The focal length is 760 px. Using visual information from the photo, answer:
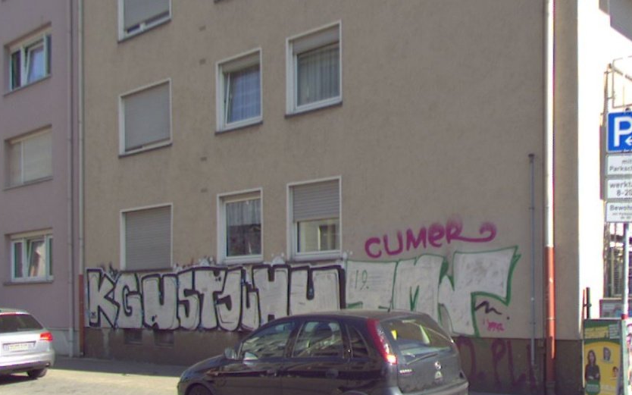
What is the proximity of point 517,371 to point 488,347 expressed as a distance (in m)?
0.59

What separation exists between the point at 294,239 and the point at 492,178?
4.44m

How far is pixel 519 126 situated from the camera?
37.4 feet

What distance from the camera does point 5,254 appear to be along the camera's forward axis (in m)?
22.7

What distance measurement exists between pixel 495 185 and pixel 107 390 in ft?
24.5

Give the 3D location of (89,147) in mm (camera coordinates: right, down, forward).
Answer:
(-5792, -1213, 19772)

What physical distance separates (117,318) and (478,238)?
404 inches

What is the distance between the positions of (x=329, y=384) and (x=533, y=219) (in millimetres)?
4859

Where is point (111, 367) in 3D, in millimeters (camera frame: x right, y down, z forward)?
(-4703, 3796, 17190)

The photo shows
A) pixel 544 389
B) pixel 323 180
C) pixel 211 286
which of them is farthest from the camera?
pixel 211 286

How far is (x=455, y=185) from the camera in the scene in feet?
39.7

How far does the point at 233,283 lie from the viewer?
15574 mm

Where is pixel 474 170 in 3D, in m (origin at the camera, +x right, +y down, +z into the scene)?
(2.47, -0.41, 11.89)

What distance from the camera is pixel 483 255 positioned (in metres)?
11.6

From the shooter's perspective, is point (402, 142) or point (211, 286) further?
point (211, 286)

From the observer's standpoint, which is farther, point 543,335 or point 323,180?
point 323,180

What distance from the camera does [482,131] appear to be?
1184cm

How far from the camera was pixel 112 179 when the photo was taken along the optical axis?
18.9 metres

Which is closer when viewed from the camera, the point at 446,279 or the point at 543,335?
the point at 543,335

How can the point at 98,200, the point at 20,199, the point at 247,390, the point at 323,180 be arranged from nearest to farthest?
the point at 247,390, the point at 323,180, the point at 98,200, the point at 20,199

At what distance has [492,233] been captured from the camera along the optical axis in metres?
11.5

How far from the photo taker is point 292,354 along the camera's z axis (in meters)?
8.16

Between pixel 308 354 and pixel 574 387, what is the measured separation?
4572mm
